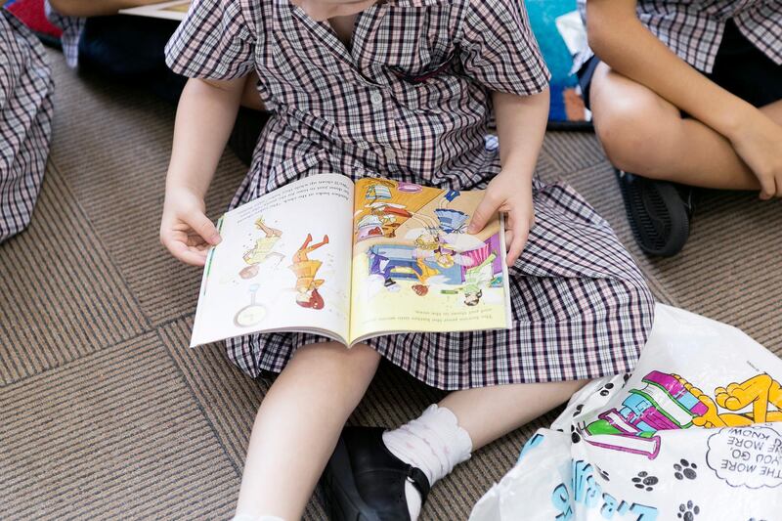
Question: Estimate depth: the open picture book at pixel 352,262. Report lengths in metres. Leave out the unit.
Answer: 1.55

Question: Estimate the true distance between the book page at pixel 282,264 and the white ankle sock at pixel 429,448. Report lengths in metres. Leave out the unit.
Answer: 0.29

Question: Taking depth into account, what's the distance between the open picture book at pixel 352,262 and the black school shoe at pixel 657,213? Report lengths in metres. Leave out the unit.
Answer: 0.54

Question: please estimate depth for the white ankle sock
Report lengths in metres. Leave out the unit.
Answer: 1.58

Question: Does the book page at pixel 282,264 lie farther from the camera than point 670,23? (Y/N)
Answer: N.

